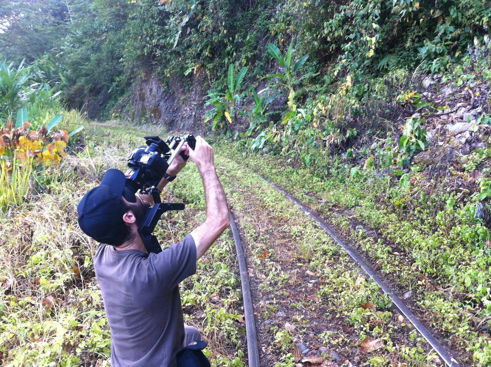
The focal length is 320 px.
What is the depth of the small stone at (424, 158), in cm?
557.4
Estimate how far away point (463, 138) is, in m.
5.168
